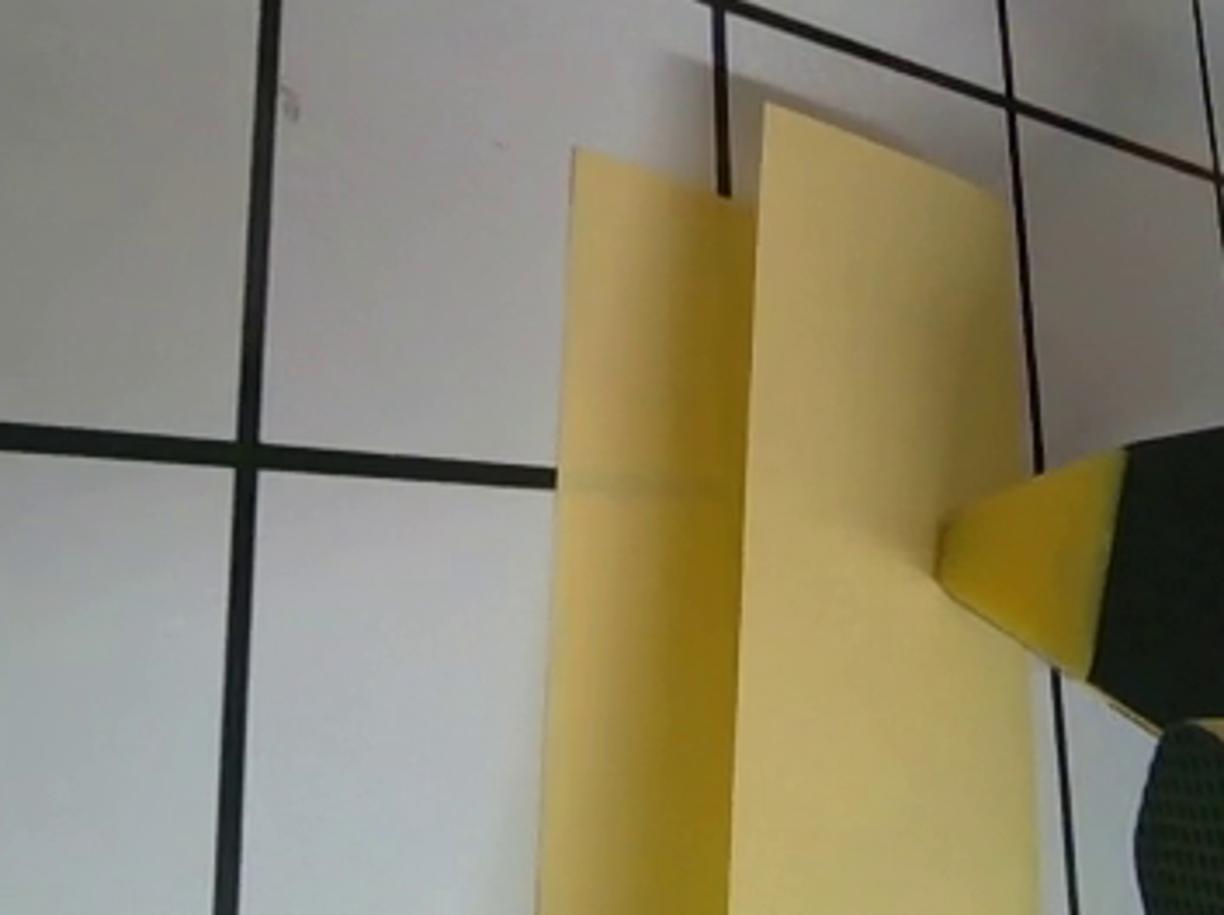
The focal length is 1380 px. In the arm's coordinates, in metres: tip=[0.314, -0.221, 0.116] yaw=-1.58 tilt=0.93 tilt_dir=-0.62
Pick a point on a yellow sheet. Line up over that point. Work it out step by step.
Yellow sheet: at (788, 899)
Spot straight below the gripper: (13, 714)
Offset right in the image ~ 0.123 m
Offset up in the image ~ -0.032 m
Image right, in the arm's axes = (cos(yaw), sin(yaw)) = (cos(-1.58), sin(-1.58)) = (-0.009, -1.000)
Image up, in the arm's axes = (-sin(yaw), cos(yaw)) = (1.000, -0.009)
Move = offset right * image right + offset up * image up = 0.123 * (-0.009, -1.000) + (-0.032) * (1.000, -0.009) = (-0.033, -0.123) m
New position = tip + move = (0.314, -0.221) + (-0.033, -0.123) = (0.281, -0.344) m
Distance to move = sqrt((-0.033)**2 + (-0.123)**2) = 0.127 m
Lined up before moving (within 0.02 m)? 0.127 >= 0.02, so no
